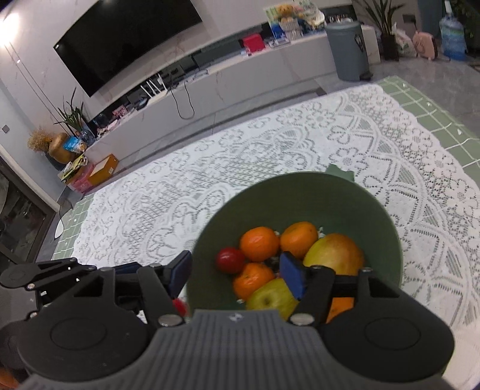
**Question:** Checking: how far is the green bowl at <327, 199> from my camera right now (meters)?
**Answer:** I'd estimate 0.230 m.

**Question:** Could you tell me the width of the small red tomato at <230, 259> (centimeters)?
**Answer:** Around 3.1 cm, I'd say.

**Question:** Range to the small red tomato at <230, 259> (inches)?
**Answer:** I'd say 9.0 in.

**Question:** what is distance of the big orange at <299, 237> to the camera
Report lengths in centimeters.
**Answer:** I'd estimate 23.3 cm.

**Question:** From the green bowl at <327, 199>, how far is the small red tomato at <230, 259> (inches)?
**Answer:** 4.8 in

